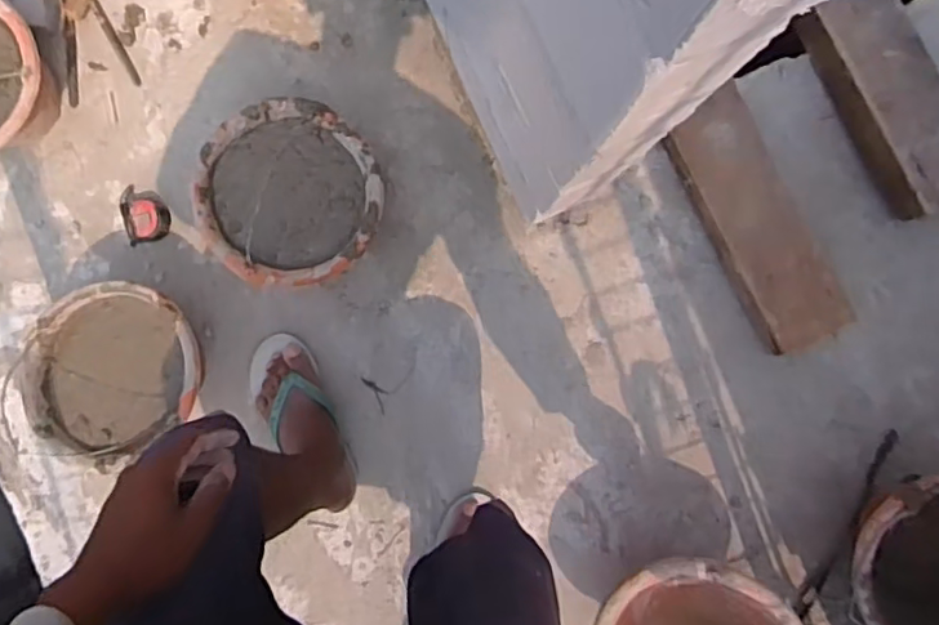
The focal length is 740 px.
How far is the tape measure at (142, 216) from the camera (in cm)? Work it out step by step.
Endpoints: (132, 186), (132, 246)
Real size ≈ 9.6 cm
Apparent size = 246 − 186 = 60 px
Distance = focal length × real size / apparent size = 740 × 9.6 / 60 = 118.4 cm
